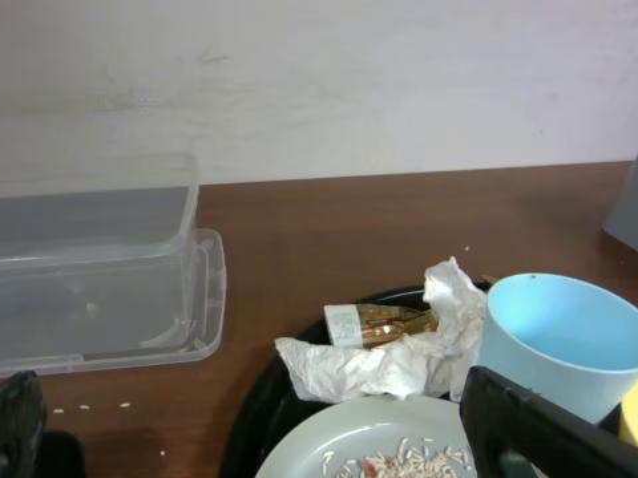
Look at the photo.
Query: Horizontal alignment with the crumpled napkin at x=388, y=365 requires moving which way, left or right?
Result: Right!
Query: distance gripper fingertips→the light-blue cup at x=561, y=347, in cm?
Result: Something like 25.0 centimetres.
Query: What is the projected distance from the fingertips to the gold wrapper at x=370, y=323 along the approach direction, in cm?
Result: Close to 18.1 centimetres.
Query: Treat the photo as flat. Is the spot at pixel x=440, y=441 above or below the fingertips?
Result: The spot at pixel x=440, y=441 appears below the fingertips in the photo.
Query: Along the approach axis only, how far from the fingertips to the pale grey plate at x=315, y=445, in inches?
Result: Around 3.8 inches to go.
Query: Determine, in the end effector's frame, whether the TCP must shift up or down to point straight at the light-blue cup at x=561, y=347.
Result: To aim directly at the light-blue cup at x=561, y=347, the end effector must shift, in its own frame, down.
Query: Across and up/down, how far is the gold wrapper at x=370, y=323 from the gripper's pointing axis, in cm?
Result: The in-plane displacement from the gripper axis to the gold wrapper at x=370, y=323 amounts to 8.2 centimetres to the right and 11.7 centimetres down.
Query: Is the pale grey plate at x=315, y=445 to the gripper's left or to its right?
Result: From what I can see, right.
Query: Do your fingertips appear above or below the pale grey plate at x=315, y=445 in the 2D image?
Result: The fingertips appear above the pale grey plate at x=315, y=445 in the 2D image.
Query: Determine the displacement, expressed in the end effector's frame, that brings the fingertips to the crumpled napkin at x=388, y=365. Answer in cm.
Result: The gripper should go 8.3 centimetres to the right, 11.5 centimetres down and 13.5 centimetres forward.
